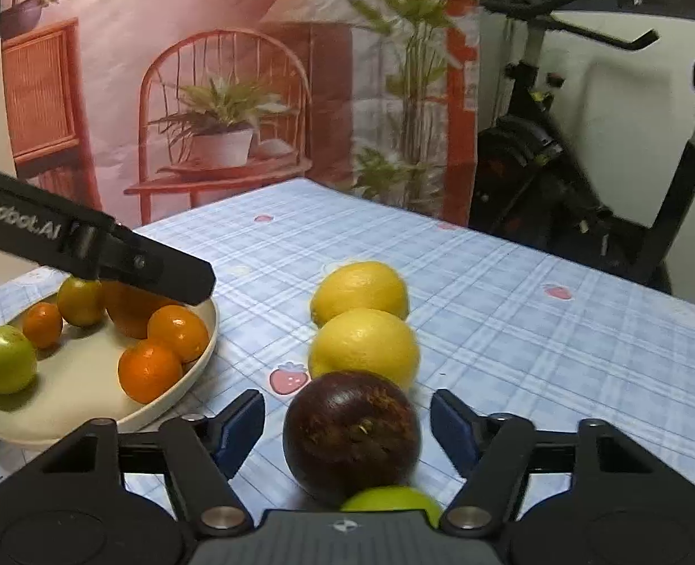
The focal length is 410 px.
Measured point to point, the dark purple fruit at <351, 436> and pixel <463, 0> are 1.324 m apart.
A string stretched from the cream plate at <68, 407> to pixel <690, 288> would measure 1.430 m.
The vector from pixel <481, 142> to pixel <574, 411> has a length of 1.305 m.
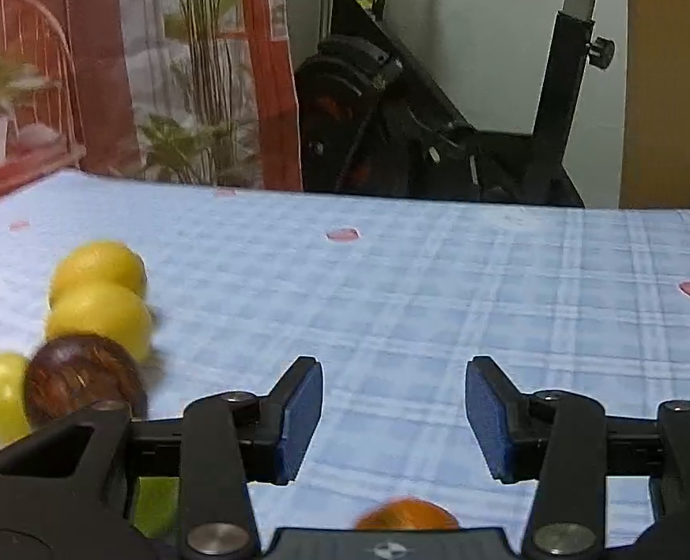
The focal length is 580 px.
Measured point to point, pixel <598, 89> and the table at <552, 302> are 1.093 m apart.
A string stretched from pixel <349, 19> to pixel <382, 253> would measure 1.126 m.
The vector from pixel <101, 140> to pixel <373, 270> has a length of 0.951 m.
